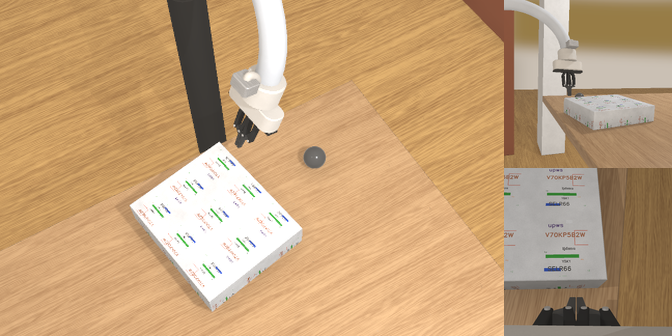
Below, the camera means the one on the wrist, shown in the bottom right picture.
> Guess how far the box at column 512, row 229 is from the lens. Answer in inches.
7.3 in
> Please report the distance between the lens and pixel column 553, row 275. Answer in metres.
0.175 m
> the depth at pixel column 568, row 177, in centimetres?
21.7 cm
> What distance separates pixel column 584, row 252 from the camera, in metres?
0.188 m
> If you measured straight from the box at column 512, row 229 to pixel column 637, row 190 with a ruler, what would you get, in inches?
42.4 in
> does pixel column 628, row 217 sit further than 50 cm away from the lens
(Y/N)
Y
